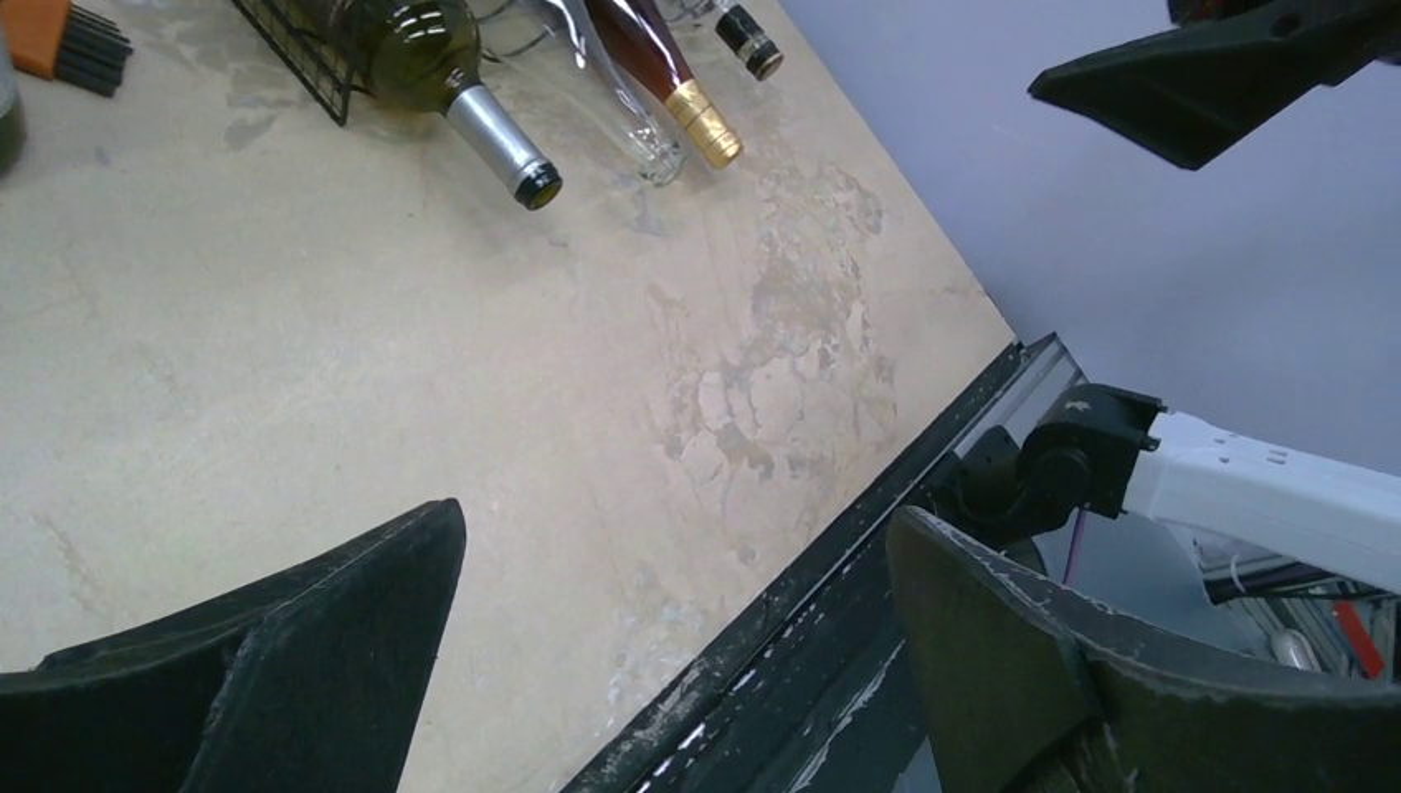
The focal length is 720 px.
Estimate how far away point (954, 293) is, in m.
0.703
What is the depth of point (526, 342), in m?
0.421
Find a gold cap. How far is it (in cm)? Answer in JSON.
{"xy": [693, 111], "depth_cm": 52.5}
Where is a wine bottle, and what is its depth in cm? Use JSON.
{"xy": [405, 40], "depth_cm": 37.8}
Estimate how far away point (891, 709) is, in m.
0.446
